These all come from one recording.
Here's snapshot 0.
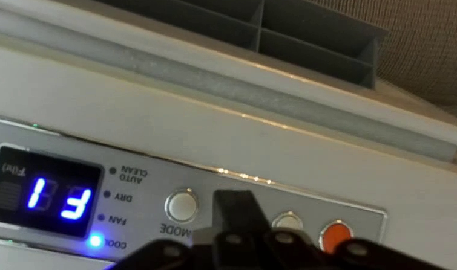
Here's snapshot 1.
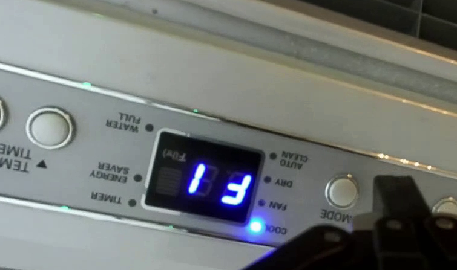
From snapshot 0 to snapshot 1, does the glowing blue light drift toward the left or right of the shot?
Right.
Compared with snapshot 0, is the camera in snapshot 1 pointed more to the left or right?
Left.
